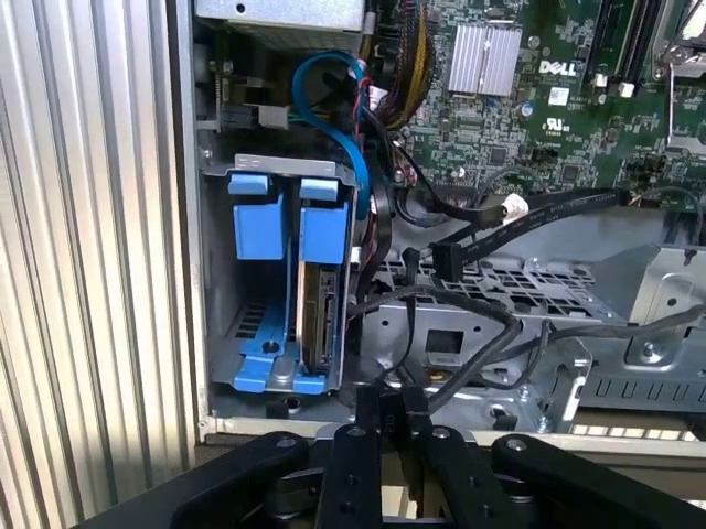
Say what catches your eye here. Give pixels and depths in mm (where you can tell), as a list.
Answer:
- green motherboard (496, 122): 313 mm
- disk (321, 320): 224 mm
- grey drive cage (277, 168): 191 mm
- black cable plug (447, 261)

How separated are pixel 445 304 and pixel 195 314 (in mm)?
158

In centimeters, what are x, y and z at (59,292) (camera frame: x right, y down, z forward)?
(-25.7, 2.0, 37.7)

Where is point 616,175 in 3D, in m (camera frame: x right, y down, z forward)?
(0.200, -0.071, 0.329)

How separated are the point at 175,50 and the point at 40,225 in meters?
0.275

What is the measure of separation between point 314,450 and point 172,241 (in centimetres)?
29.8

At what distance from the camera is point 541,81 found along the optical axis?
303mm

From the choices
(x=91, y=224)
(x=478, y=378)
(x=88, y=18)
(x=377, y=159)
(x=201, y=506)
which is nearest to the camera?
(x=201, y=506)

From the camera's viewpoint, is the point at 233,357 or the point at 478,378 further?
the point at 478,378

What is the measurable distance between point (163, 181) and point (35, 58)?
0.387ft

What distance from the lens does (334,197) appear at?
191mm

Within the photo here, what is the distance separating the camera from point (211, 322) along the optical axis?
0.234m

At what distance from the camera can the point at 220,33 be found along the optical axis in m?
0.190

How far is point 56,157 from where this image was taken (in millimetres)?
335

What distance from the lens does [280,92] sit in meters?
0.260

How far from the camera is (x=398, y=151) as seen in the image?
12.40 inches

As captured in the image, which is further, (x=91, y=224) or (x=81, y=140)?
(x=91, y=224)

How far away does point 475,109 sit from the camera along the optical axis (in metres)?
0.310
